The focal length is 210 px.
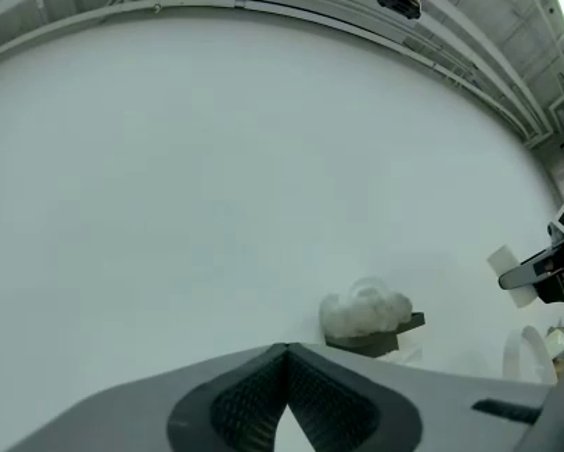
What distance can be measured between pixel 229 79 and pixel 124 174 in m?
0.398

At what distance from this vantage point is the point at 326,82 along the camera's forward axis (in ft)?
2.096

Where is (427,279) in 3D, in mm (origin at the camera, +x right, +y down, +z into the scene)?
(345, 122, 426)

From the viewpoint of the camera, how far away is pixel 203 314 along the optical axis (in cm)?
30.1

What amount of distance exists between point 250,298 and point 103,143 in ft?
1.530

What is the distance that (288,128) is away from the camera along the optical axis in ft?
1.622

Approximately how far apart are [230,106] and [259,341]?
20.86 inches

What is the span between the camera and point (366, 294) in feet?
0.942

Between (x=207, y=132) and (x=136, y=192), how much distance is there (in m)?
0.198

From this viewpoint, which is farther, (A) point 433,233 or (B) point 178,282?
(A) point 433,233

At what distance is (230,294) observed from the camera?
1.055 feet

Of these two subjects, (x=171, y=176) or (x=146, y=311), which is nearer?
(x=146, y=311)

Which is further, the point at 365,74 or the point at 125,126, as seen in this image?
the point at 365,74

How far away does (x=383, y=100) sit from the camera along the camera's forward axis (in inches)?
27.22

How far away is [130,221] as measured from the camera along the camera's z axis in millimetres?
327

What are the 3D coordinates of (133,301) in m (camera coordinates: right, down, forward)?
(-0.239, 0.118, 0.281)

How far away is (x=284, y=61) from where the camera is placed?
642mm
